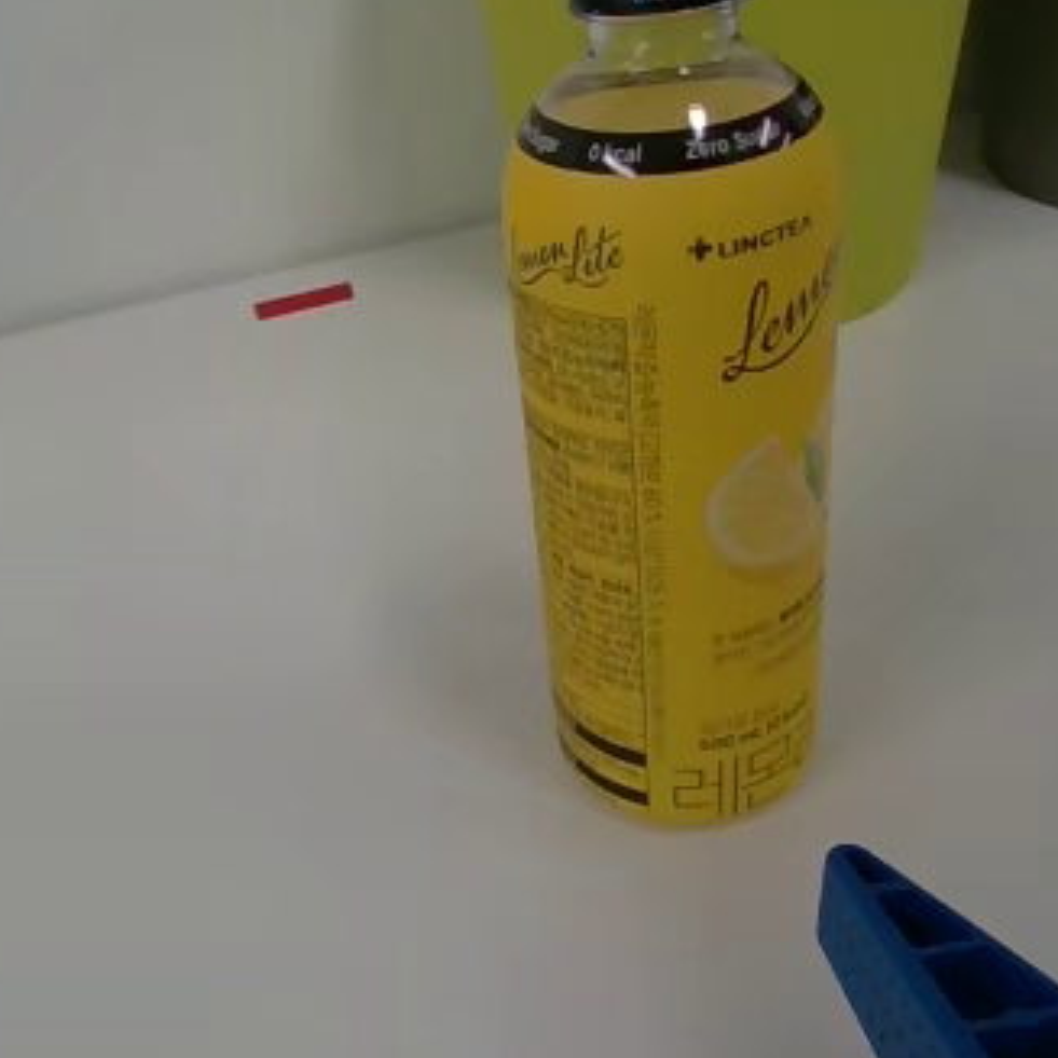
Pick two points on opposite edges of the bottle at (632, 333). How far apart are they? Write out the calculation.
Physical size ≈ 6.0 cm
Endpoints: (516, 333), (833, 333)
Apparent size = 833 - 516 = 317 px
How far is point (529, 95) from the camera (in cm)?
47.3
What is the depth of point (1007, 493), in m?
0.390
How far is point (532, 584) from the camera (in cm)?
39.5
